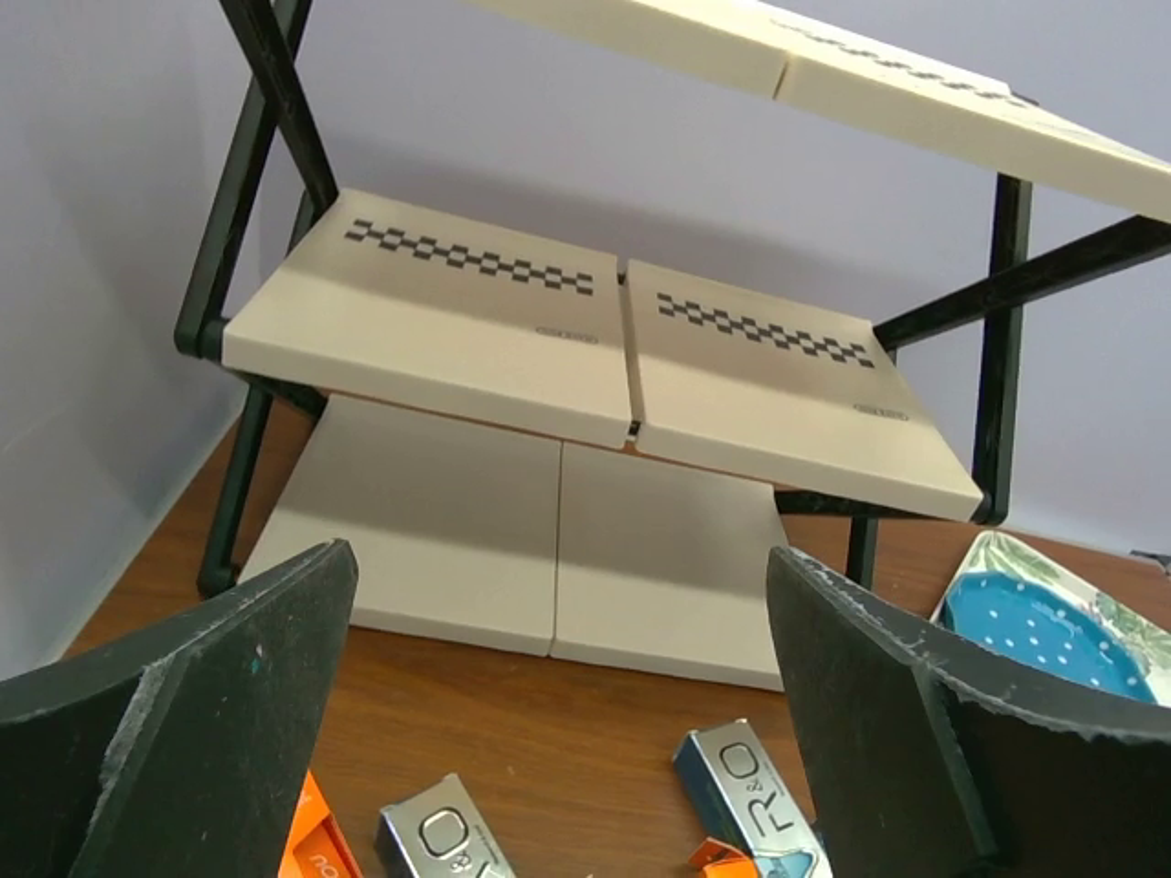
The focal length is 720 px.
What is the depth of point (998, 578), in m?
0.739
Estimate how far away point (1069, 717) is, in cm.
6.4
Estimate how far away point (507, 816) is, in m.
0.449
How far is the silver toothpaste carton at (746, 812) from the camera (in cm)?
48.0
